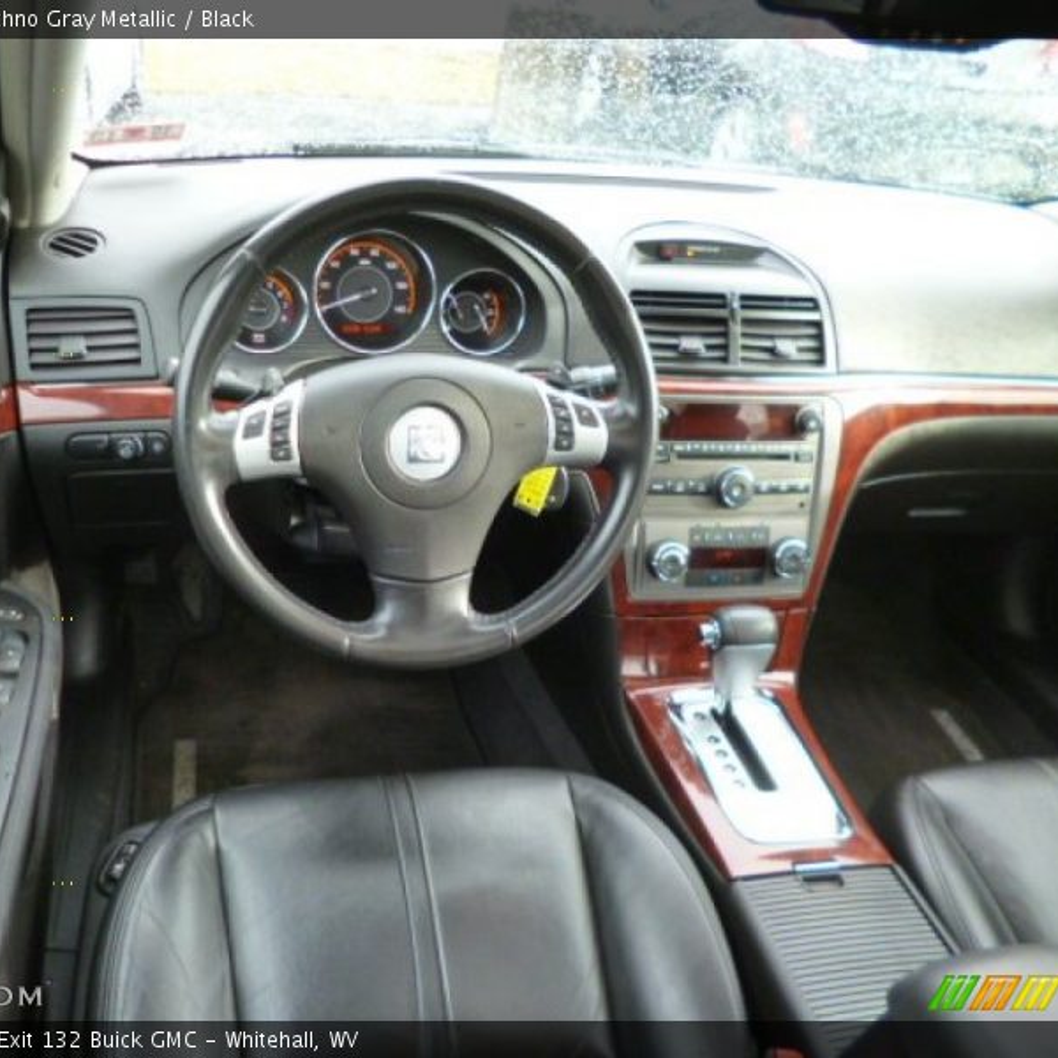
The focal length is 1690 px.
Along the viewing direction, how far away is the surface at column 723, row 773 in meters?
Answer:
1.59
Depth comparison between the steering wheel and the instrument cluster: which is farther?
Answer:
instrument cluster
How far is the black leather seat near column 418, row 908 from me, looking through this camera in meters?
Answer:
1.35
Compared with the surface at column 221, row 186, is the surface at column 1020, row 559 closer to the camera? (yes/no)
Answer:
No.
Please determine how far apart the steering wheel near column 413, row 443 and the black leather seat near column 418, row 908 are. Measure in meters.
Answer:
0.37
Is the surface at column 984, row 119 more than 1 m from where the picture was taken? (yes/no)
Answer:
Yes.
